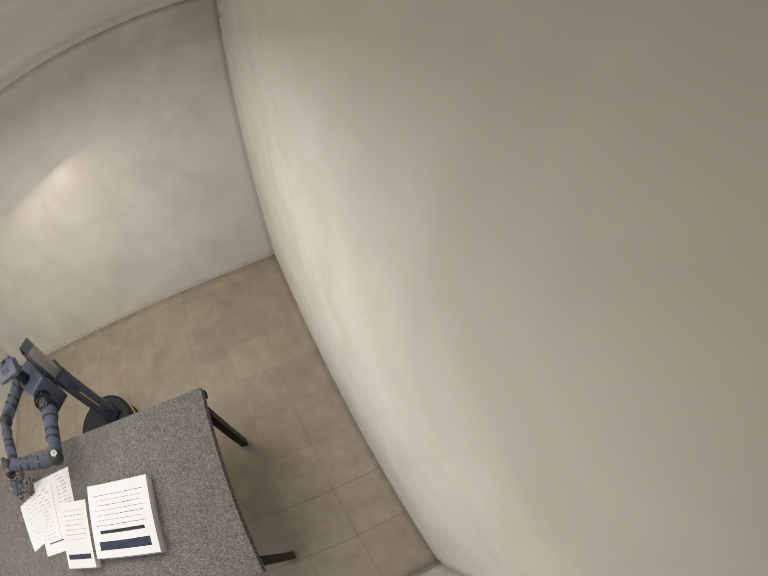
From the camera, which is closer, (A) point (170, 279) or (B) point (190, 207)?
(B) point (190, 207)

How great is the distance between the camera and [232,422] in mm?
2161

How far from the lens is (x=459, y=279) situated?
0.347m

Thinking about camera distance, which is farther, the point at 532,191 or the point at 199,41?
the point at 199,41

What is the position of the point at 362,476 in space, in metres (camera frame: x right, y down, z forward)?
(-0.137, 1.200, 1.952)

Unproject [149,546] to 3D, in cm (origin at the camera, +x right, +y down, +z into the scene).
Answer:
(-102.4, 112.8, 93.8)

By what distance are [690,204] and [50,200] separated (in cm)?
318.1

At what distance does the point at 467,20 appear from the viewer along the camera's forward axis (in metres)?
0.186

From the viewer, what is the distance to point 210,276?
3038 mm

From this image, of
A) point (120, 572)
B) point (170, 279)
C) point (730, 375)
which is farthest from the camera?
point (170, 279)

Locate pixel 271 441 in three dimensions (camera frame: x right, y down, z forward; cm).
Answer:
(-76.7, 104.6, 208.8)

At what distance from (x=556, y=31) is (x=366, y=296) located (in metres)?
0.603

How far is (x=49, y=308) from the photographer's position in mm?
2149

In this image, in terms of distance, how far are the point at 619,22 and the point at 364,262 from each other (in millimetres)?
551

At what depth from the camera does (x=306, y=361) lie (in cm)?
250.8

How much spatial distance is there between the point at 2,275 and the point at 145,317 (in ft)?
5.165

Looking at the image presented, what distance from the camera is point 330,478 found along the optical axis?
193.9 centimetres

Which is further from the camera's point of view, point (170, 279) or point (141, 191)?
point (170, 279)

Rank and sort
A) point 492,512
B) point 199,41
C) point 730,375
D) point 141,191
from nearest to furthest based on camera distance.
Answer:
point 730,375 → point 492,512 → point 199,41 → point 141,191

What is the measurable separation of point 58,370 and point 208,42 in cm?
230.2

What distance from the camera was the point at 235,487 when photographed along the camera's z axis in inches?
72.97

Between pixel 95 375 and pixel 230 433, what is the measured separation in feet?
5.858

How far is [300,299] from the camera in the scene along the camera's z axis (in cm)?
233.2
